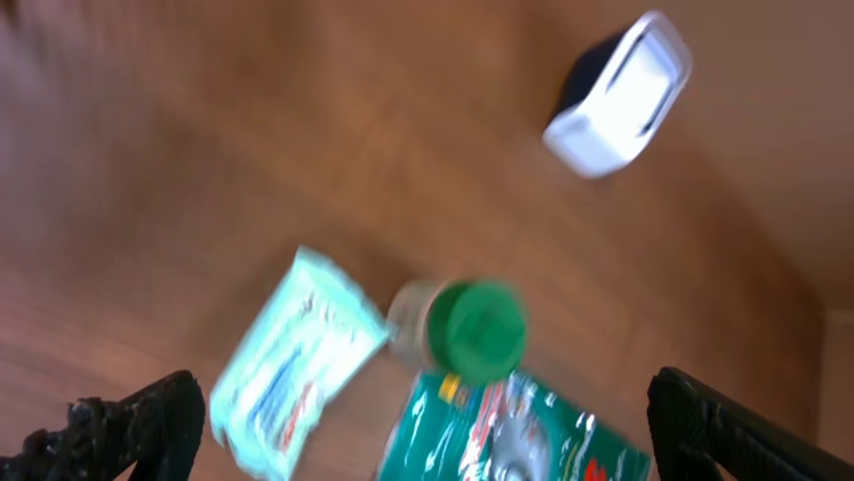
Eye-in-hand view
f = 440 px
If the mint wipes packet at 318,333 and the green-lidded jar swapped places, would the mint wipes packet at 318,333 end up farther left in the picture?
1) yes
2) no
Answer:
2) no
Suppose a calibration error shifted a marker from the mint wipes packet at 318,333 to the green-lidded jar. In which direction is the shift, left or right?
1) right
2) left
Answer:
1) right
